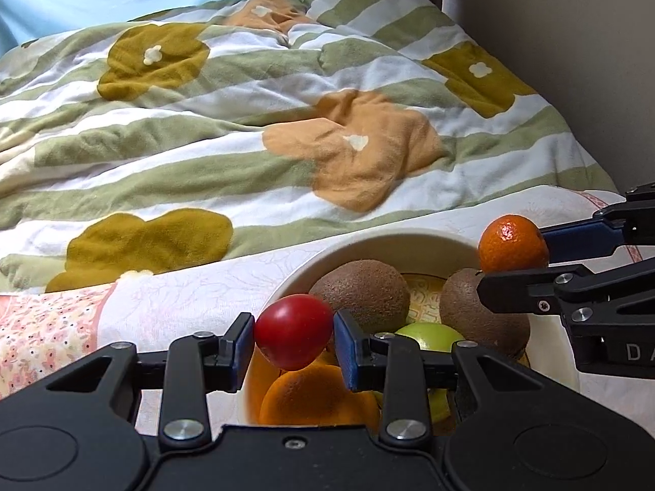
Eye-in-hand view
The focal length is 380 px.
**If the red tomato-like fruit at 294,330 were nudged slightly leftward in the image, would it get farther sideways from the big orange at 513,243? Answer in JSON.**
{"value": "yes"}

**If the aim is to nudge the red tomato-like fruit at 294,330 so it ends up nearer the big orange at 513,243, should the gripper contact the red tomato-like fruit at 294,330 on its left or right side from the camera's perspective? Answer in JSON.**
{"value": "left"}

**If the image is read out row by row starting from the top, is the red tomato-like fruit at 294,330 reached after the big orange at 513,243? Answer in JSON.**
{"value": "yes"}

